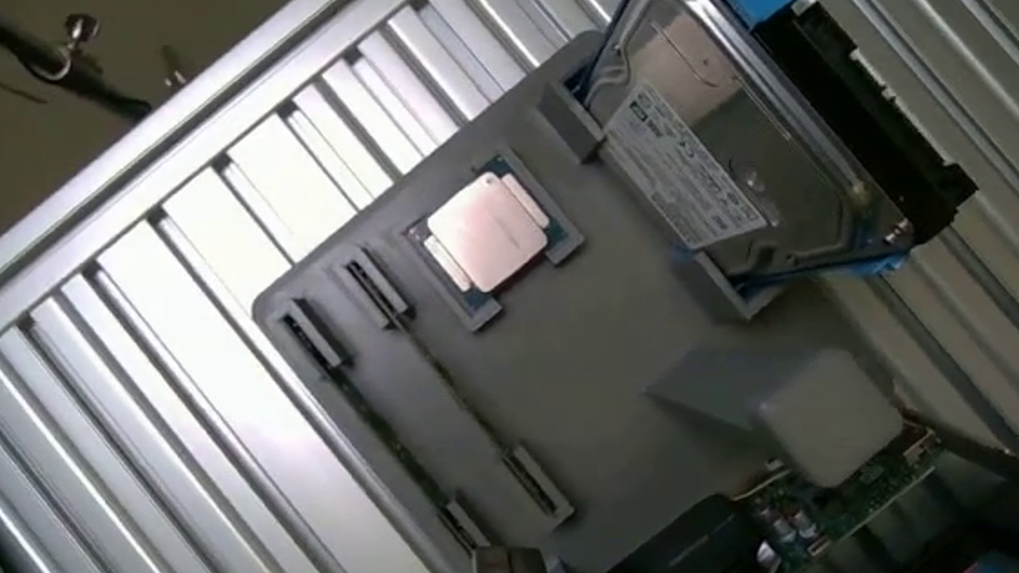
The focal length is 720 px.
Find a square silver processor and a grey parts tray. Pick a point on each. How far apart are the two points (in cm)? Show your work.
Square silver processor: at (486, 233), depth: about 31.1 cm
Grey parts tray: at (499, 408), depth: about 32.1 cm
Gap across the image: about 7.8 cm
Depth gap = 32.1 - 31.1 = 1.0 cm
Total distance = sqrt(gap across the image^2 + depth gap^2) = sqrt(7.8^2 + 1.0^2) = 7.9 cm
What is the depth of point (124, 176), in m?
0.338
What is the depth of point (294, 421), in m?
0.331
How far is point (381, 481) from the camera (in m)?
0.330
